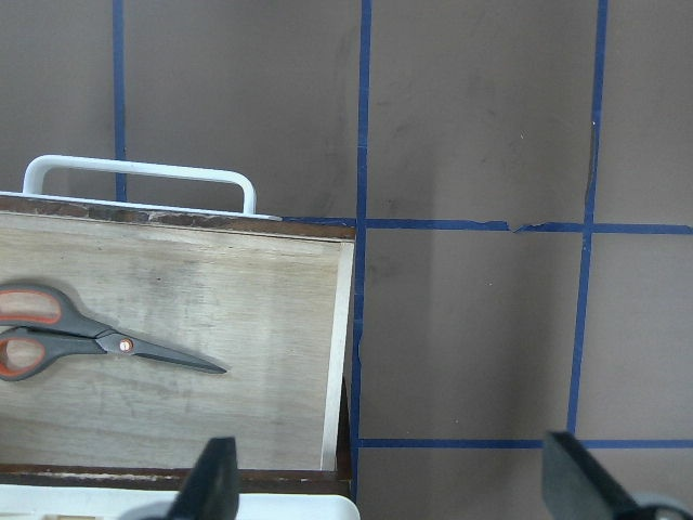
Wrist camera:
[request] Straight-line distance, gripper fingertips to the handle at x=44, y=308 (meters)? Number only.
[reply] 0.339
